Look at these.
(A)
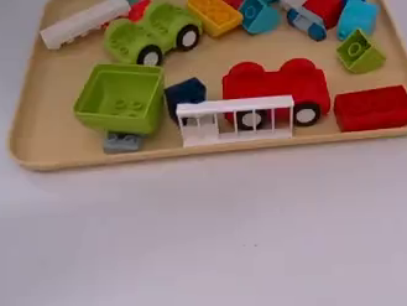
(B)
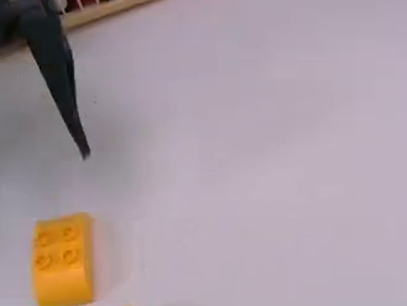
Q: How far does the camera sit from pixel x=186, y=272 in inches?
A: About 12.2 in from the camera.
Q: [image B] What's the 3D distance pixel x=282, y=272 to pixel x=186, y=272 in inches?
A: I get 2.4 in.
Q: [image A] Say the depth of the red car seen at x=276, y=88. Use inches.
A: 16.9 in, roughly.
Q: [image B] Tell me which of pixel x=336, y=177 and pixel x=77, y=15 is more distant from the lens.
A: I'd go with pixel x=77, y=15.
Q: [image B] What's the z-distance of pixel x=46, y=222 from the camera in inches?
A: Somewhere near 12.8 in.
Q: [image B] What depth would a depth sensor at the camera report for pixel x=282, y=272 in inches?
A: About 11.8 in from the camera.
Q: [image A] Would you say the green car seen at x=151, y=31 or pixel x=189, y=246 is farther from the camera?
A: Farther: the green car seen at x=151, y=31
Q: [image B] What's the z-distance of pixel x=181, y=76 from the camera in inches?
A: I'd say 16.5 in.
